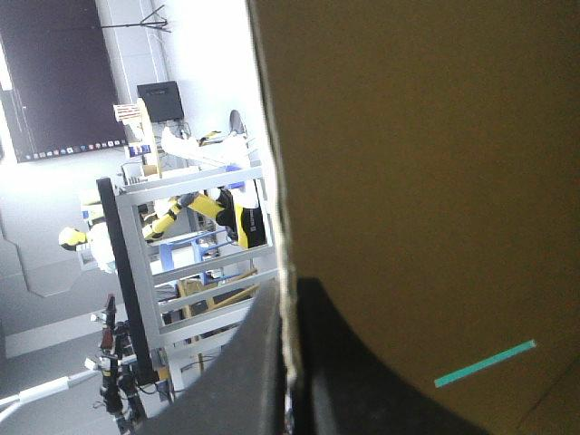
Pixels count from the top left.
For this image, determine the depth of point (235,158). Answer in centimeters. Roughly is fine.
254 cm from the camera.

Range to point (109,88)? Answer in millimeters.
Maybe 5950 mm.

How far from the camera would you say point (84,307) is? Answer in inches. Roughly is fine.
It's 235 in away.

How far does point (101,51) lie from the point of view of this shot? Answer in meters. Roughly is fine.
It's about 5.83 m away.

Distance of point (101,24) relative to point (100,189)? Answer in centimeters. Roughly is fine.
It's about 490 cm.

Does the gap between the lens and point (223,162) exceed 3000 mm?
no

